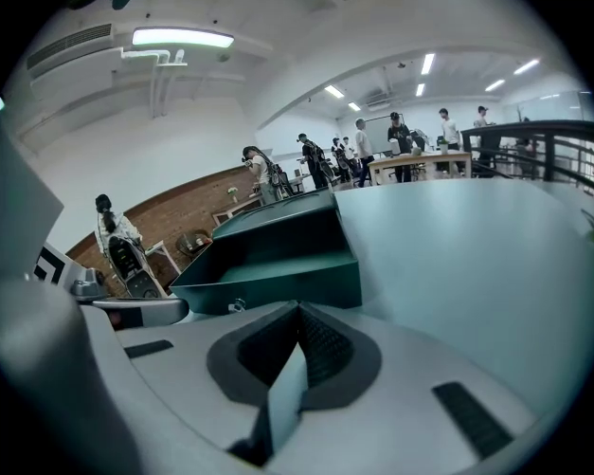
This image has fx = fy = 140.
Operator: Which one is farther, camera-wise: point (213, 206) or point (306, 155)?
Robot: point (306, 155)
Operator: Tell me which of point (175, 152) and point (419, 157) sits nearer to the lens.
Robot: point (419, 157)
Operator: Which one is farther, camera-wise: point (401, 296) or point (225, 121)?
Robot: point (225, 121)
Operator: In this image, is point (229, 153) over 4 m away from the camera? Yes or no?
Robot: No.
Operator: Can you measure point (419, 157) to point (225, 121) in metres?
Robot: 3.38
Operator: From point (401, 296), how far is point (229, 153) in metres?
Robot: 3.27
